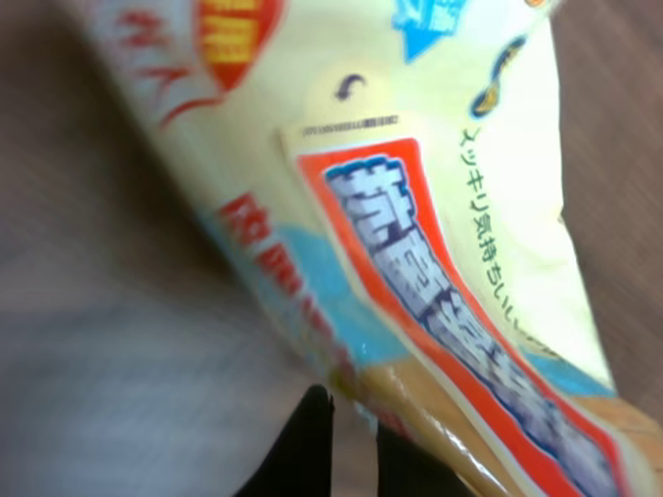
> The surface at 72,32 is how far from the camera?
Maybe 10.4 cm.
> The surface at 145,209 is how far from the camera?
Maybe 11.3 cm.
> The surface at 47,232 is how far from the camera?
Maybe 11.1 cm.
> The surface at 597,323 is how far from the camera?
Maybe 15.7 cm.
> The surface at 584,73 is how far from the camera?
Maybe 13.6 cm.
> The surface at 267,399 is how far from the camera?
Maybe 13.3 cm.
